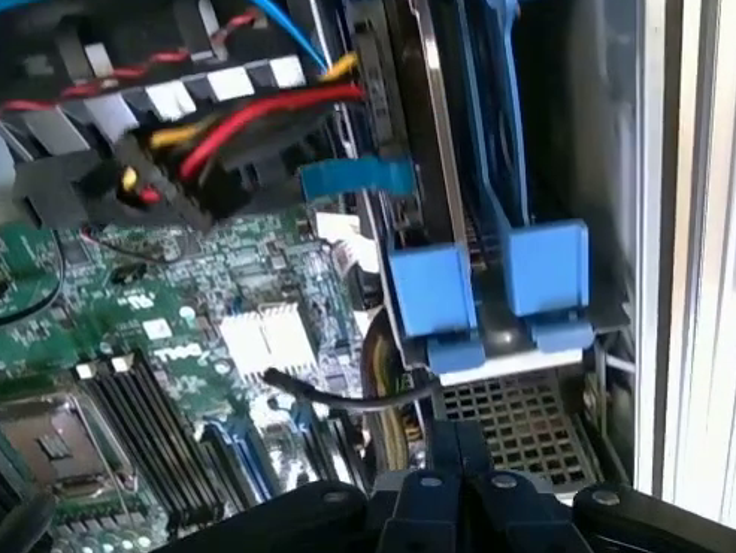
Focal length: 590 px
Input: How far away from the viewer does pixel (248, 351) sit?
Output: 13.5 inches
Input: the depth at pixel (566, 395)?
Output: 8.9 inches
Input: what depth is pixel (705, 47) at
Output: 11.0 inches
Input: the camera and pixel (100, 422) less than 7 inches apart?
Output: no
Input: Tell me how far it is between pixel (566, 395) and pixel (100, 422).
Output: 11.3 inches
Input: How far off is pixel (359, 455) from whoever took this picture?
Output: 14.9 inches
